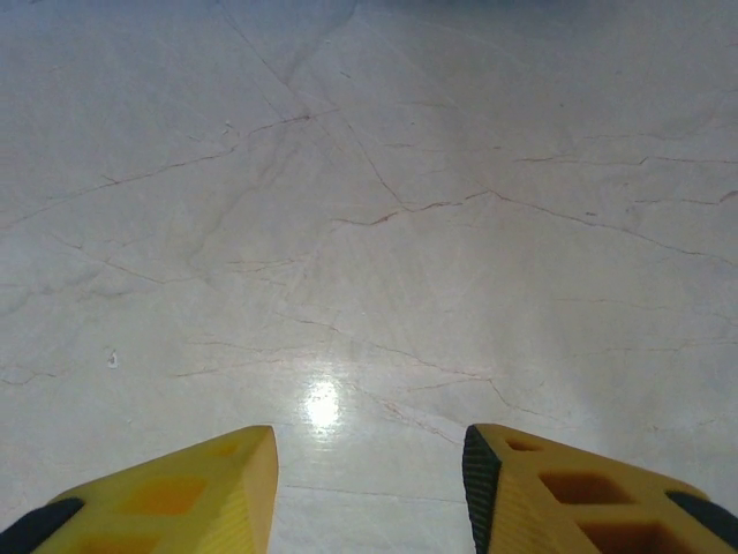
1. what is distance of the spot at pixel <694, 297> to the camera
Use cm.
18.9
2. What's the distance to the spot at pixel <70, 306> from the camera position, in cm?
23.0
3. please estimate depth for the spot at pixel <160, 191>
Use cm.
20.8
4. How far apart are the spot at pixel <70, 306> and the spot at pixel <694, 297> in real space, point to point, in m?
0.292
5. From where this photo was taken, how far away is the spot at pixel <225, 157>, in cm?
20.0
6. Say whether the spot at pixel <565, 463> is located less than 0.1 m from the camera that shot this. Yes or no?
Yes
